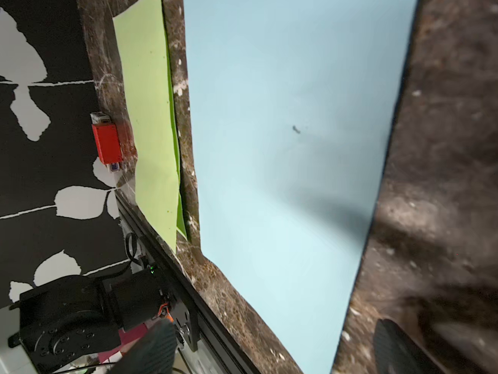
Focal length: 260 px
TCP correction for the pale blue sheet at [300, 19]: right 0.010 metres, up 0.096 metres
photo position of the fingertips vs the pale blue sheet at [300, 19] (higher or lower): lower
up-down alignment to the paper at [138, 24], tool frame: up 0.103 metres
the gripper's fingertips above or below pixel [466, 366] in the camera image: above
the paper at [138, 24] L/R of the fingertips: left
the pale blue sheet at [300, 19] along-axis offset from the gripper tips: 0.056 metres
